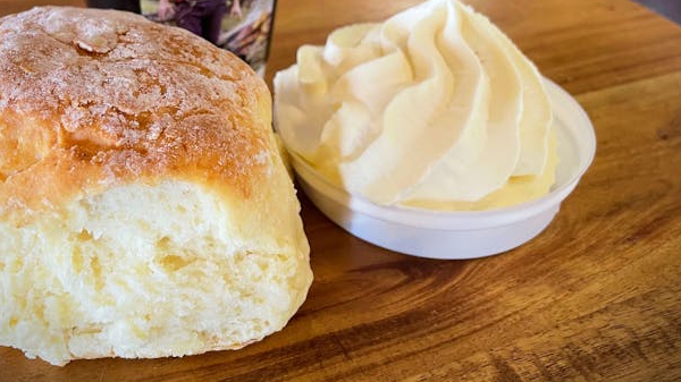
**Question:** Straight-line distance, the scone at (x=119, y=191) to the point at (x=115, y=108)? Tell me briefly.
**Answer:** Around 22 mm.

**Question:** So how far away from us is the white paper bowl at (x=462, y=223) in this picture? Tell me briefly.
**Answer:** It's 318 mm away.

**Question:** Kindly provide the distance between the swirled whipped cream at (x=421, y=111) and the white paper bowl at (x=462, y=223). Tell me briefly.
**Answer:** roughly 39 mm

